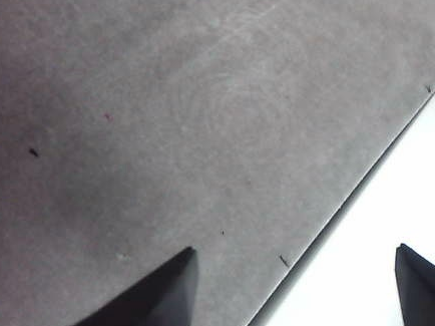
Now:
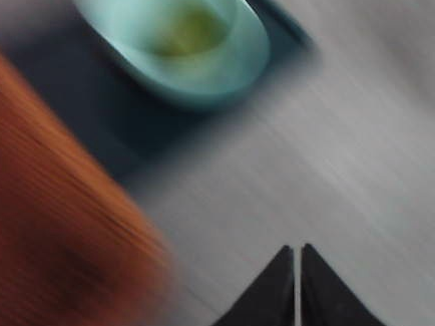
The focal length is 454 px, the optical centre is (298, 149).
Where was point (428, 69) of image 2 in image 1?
out of view
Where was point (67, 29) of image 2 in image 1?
out of view
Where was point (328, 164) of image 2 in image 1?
[224, 16]
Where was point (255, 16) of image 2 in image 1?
out of view
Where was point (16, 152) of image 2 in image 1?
out of view
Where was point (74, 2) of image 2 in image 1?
out of view
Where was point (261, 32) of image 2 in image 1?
out of view
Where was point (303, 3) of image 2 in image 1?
out of view
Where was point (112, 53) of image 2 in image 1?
out of view
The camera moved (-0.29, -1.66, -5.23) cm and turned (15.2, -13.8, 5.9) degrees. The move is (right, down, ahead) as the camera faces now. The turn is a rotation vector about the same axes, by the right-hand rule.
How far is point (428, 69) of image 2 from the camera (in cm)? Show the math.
Match in image 1: out of view, so can't triangulate
Depth ≈ 49.9 cm
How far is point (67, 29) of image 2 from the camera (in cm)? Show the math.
Match in image 1: out of view, so can't triangulate
Depth ≈ 39.0 cm
